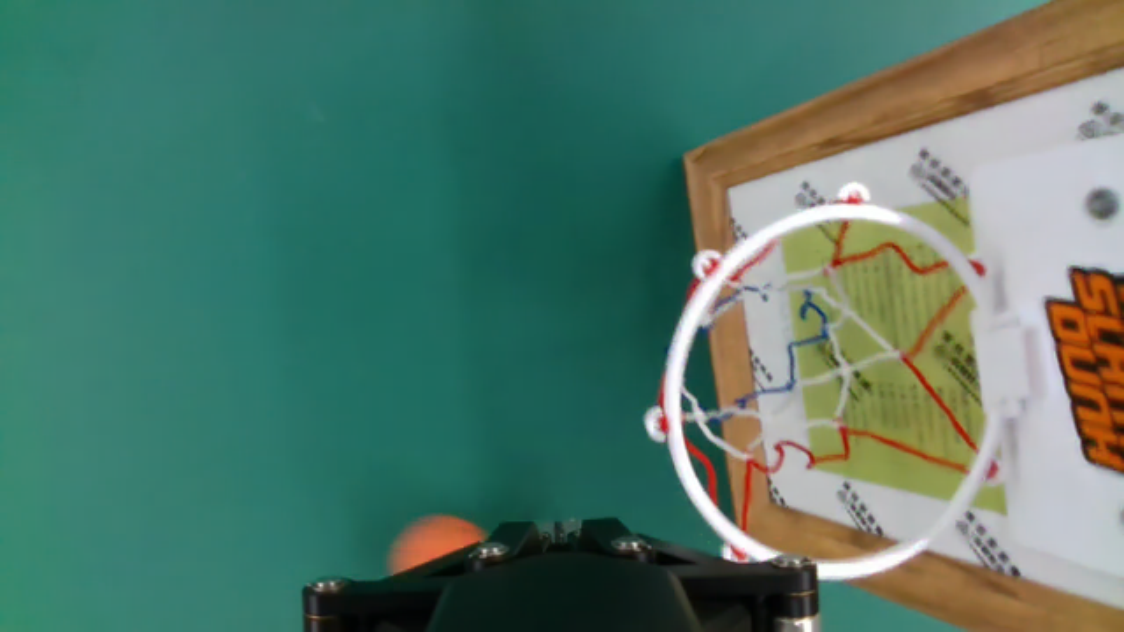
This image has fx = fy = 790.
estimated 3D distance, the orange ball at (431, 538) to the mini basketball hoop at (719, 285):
31.3 centimetres
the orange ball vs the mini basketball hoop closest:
The mini basketball hoop
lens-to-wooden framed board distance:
30.2 centimetres
